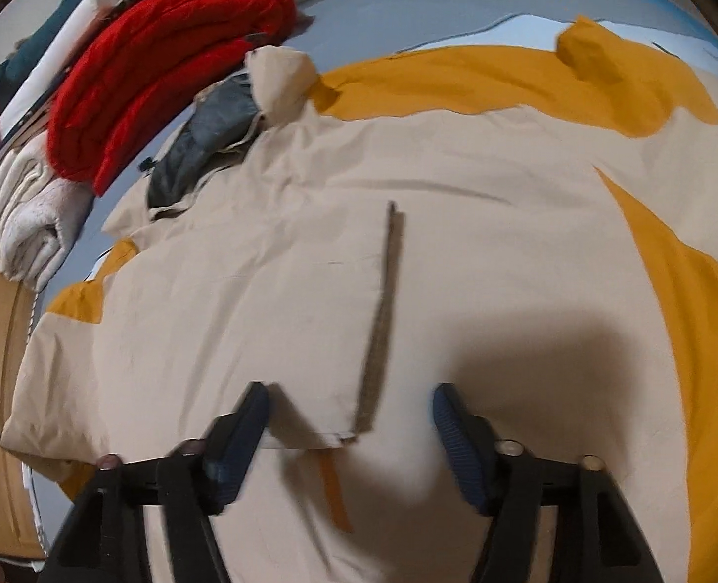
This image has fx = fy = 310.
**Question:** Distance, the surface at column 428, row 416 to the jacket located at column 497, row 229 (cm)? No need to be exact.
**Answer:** Around 9 cm.

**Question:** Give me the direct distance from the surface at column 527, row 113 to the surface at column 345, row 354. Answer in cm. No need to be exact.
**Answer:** I'd say 18 cm.

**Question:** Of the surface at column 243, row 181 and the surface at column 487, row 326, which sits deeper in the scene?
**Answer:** The surface at column 243, row 181.

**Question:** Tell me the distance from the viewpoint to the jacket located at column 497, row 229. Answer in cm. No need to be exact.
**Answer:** 13 cm.

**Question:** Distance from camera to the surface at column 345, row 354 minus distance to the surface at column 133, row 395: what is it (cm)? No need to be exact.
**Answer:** Close to -5 cm.

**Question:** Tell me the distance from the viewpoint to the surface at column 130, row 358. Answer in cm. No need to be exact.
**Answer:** Depth: 20 cm.

